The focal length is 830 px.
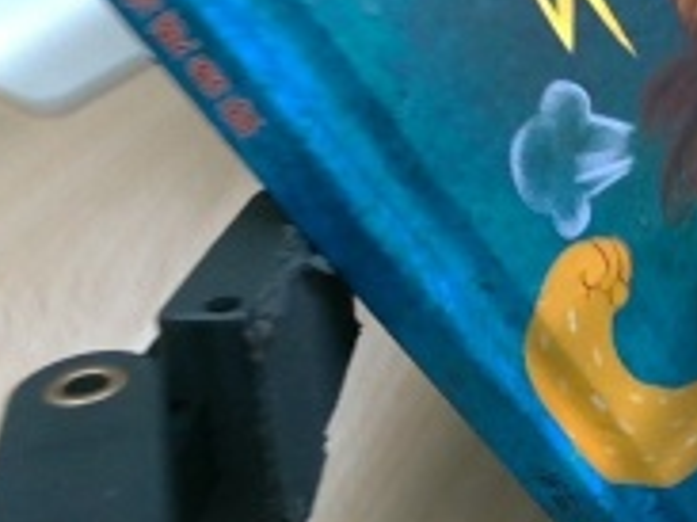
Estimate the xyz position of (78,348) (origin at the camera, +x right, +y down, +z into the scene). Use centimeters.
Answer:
(-6.2, 2.1, 21.2)

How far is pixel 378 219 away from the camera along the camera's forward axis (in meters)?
0.09

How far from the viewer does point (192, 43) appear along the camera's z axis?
83mm

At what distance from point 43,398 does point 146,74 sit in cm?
23.4

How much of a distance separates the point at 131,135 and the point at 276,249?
19.4 cm

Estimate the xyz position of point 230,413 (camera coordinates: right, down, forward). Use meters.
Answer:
(-0.010, 0.014, 0.078)

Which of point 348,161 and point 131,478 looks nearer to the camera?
point 131,478

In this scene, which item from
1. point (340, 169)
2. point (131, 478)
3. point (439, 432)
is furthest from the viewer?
point (439, 432)

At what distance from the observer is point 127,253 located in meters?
0.23

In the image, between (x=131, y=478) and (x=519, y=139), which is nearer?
(x=131, y=478)

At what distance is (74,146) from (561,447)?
202 millimetres

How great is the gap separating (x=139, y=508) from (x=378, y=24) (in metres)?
0.05

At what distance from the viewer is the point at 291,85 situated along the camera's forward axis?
8.2cm

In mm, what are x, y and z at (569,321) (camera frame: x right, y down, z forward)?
(26, 7, 94)

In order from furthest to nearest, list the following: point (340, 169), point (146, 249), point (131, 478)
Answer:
1. point (146, 249)
2. point (340, 169)
3. point (131, 478)

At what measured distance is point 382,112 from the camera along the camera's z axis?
8.5 centimetres

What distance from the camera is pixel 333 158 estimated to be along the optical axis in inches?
3.29

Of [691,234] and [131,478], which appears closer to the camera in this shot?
[131,478]

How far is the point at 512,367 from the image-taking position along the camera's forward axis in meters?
0.10

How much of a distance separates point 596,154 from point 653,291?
19 millimetres

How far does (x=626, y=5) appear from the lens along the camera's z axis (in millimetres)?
94

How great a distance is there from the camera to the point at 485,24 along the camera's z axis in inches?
3.52
